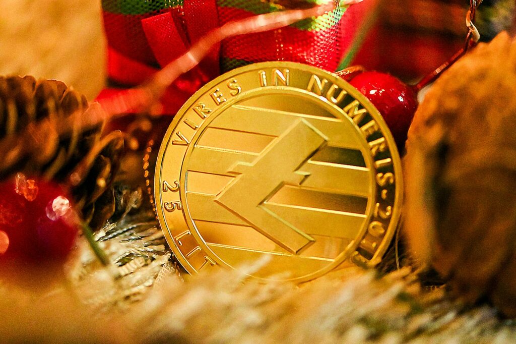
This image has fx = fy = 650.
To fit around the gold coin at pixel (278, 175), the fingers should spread 4.0 cm.
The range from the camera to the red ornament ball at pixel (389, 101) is 10.9 cm.
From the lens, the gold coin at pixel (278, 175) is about 10.5 cm away.
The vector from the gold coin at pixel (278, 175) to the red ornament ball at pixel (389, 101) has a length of 2.3 cm.
